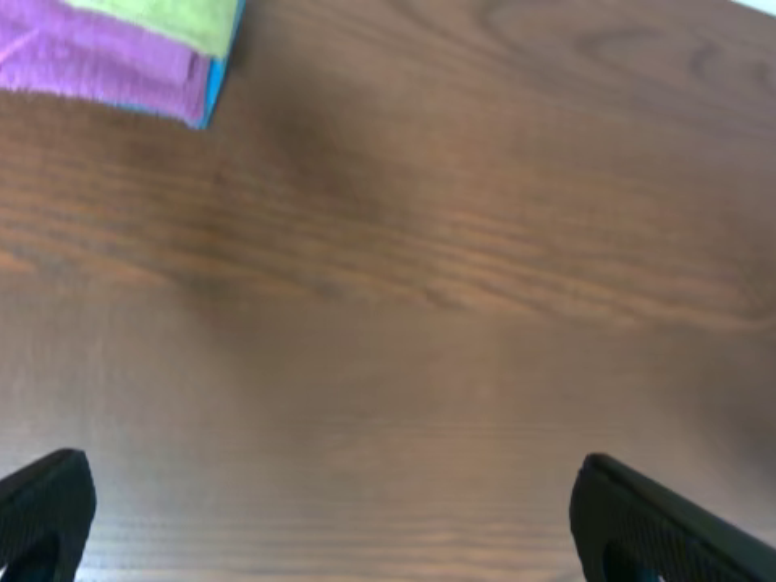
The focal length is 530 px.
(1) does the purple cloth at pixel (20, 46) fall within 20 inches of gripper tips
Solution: yes
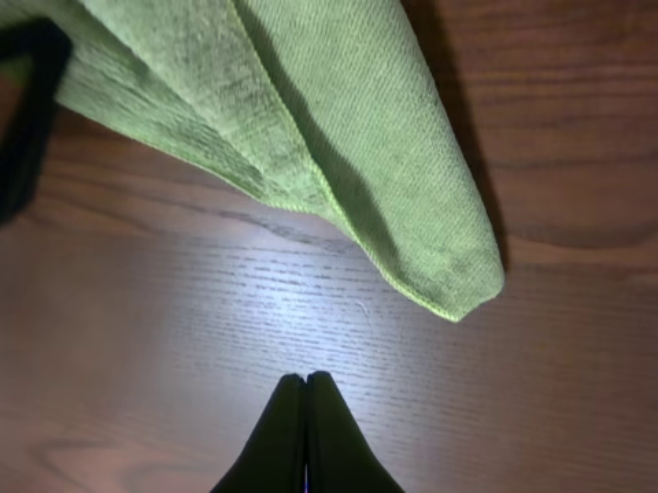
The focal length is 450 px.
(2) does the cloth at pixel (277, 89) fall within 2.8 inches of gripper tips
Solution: no
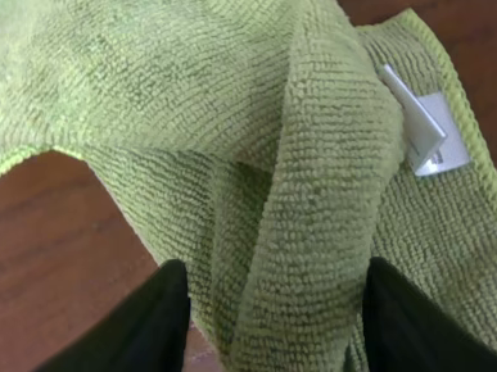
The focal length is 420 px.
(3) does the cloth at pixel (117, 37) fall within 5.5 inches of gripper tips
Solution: yes
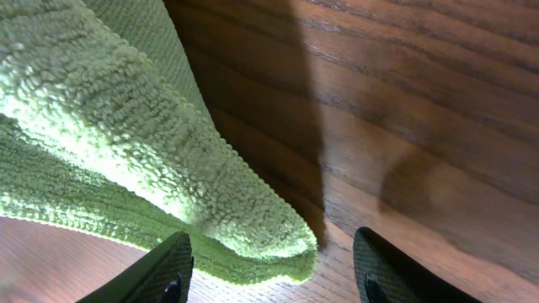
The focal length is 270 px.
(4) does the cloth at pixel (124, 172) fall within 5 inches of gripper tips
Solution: yes
